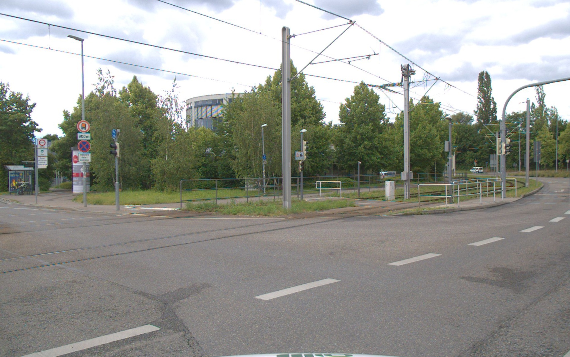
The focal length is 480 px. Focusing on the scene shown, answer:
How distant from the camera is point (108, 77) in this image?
40.0 metres

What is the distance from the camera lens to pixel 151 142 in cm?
5205

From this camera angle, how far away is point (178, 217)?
18.7m

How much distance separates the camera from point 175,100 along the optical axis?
117ft

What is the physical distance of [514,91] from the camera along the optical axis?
26.1 meters

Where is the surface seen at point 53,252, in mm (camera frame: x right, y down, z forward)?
(-5154, 1595, 10453)

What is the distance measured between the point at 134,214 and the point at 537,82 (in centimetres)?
2132

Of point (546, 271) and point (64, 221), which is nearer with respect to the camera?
point (546, 271)

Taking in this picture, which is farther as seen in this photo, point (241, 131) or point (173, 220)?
point (241, 131)

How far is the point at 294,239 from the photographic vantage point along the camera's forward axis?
453 inches

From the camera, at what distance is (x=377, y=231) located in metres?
12.9

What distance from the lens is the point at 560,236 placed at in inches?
441

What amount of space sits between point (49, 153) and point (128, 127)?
361 inches

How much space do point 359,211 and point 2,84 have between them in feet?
154

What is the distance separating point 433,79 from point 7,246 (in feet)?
82.4

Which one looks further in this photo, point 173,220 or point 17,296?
point 173,220

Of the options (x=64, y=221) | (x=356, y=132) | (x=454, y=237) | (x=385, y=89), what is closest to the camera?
(x=454, y=237)

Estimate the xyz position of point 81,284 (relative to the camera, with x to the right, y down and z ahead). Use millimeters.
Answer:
(-3097, 1538, 7126)

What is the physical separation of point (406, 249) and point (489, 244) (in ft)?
6.47

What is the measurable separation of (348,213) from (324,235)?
7111 mm

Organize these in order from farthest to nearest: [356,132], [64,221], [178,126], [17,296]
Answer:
[356,132] → [178,126] → [64,221] → [17,296]

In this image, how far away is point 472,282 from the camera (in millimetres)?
6954

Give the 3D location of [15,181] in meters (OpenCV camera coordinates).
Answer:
(-27.89, 0.55, 48.77)
